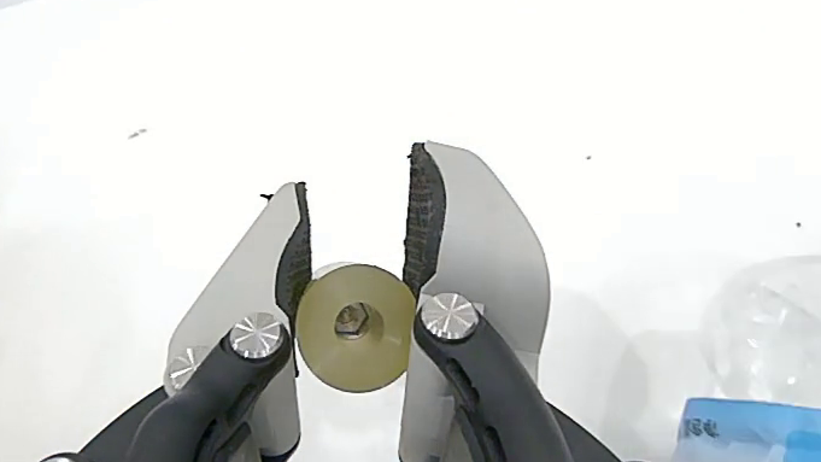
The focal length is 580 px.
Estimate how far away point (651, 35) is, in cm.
21.2
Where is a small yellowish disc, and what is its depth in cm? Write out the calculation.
Location: (351, 341)
Endpoints: (344, 391), (362, 265)
Size in the image = sqrt((362 - 344)**2 + (391 - 265)**2) = 127 px
Real size ~ 2.5 cm
Depth = focal length * real size / size in the image = 580 * 2.5 / 127 = 11.4 cm
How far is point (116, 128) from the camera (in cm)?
29.5
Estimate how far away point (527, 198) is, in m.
0.193
